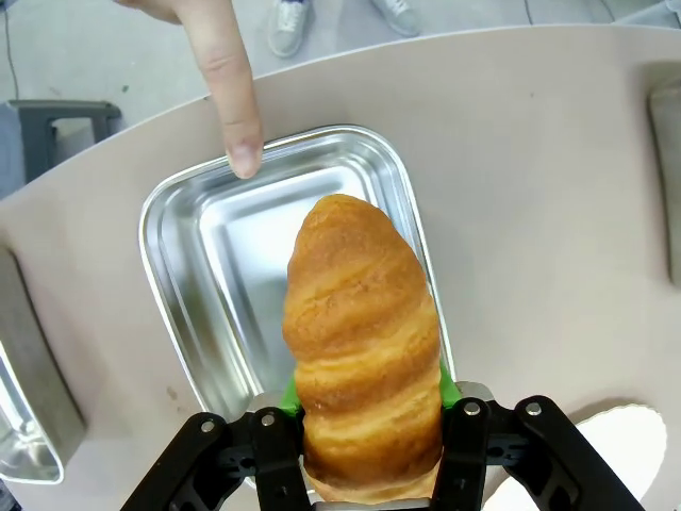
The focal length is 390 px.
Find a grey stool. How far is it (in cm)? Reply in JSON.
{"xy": [27, 130], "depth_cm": 62.4}
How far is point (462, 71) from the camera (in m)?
0.202
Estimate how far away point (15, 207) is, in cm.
20.7
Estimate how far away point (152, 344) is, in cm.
23.0
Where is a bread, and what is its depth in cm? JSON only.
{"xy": [360, 316], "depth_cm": 10.2}
